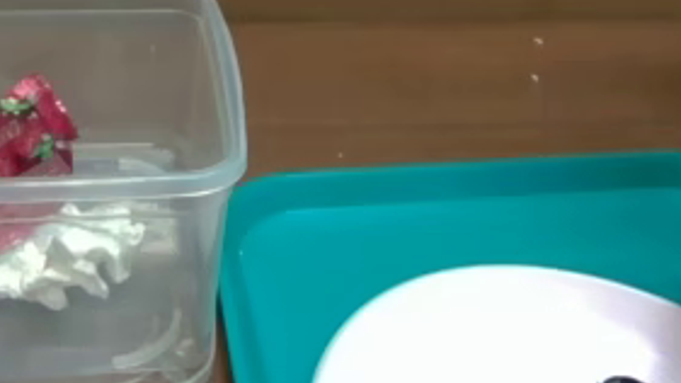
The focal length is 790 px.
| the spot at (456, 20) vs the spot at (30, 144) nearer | spot at (30, 144) |
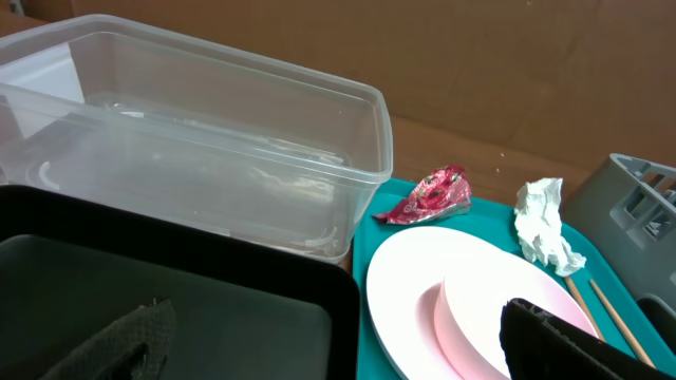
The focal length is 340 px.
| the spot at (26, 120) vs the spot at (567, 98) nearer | spot at (26, 120) |
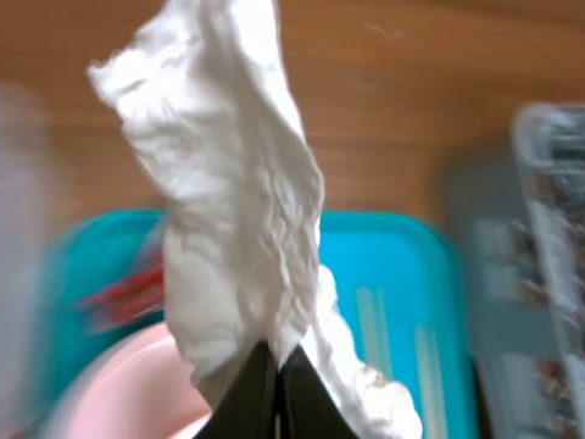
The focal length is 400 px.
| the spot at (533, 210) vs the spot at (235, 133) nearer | spot at (235, 133) |
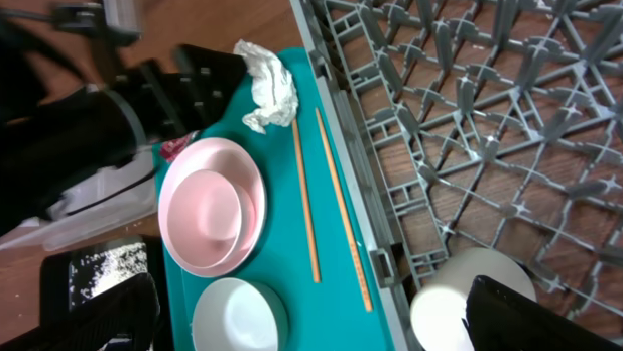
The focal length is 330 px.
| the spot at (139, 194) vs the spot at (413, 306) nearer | spot at (413, 306) |
